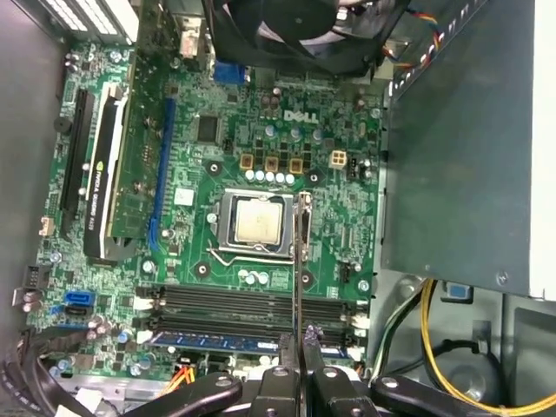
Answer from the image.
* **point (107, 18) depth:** 23 cm
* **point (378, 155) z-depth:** 26 cm
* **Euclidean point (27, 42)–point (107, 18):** 5 cm
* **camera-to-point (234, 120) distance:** 26 cm
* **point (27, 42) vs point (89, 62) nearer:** Point (27, 42)
